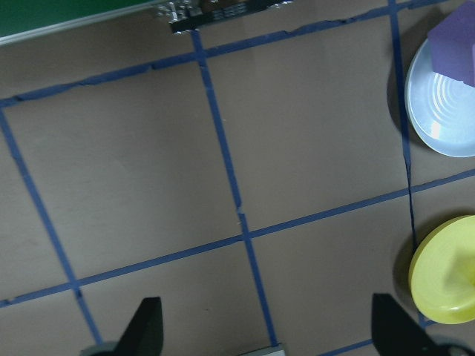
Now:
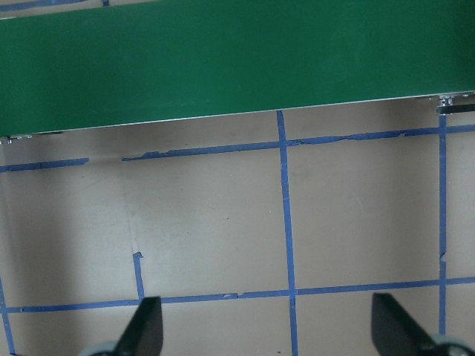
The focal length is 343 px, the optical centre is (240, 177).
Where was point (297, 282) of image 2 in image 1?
[77, 271]
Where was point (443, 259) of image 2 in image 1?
[240, 211]
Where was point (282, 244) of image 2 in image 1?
[41, 232]
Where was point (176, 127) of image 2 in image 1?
out of view
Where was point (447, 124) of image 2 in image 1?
[205, 46]
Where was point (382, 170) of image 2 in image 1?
[138, 118]
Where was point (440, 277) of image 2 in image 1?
[242, 231]
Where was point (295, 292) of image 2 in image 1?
[77, 283]
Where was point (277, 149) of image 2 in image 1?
out of view
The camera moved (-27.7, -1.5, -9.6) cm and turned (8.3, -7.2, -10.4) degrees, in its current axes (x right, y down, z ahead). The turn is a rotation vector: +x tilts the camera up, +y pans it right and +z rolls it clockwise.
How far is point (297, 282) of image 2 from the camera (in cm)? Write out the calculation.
Match in image 1: (77, 271)
Lens distortion: small
Corrected for the turn = (77, 271) rotated by (-8.3, 7.2, 10.4) degrees = (103, 292)
Parallax in x = 103 - 297 = -194 px
Pixels from centre = 103 - 240 = -137 px
Depth = (focal length * move right - pixels from centre * move ahead) / parallax = (343 * (-27.7) - (-137) * (-9.6)) / (-194) = (-9501.1 - 1315.2) / (-194) = -10816.3 / (-194) = 55.8 cm
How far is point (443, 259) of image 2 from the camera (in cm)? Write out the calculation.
Match in image 1: (240, 211)
Lens distortion: small
Corrected for the turn = (240, 211) rotated by (-8.3, 7.2, 10.4) degrees = (273, 266)
Parallax in x = 273 - 443 = -170 px
Pixels from centre = 273 - 240 = 33 px
Depth = (focal length * move right - pixels from centre * move ahead) / parallax = (343 * (-27.7) - 33 * (-9.6)) / (-170) = (-9501.1 - (-316.8)) / (-170) = -9184.3 / (-170) = 54.0 cm
